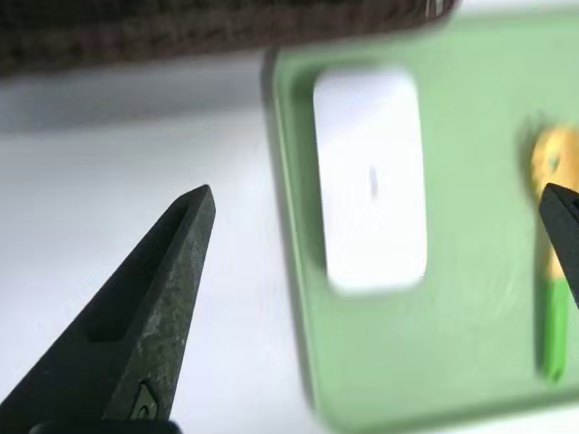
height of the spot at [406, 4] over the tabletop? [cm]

9.4 cm

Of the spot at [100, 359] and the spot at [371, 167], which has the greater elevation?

The spot at [100, 359]

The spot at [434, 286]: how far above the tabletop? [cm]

0.0 cm

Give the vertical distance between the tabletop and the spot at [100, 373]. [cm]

22.4 cm

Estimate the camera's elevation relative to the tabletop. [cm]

29.2 cm

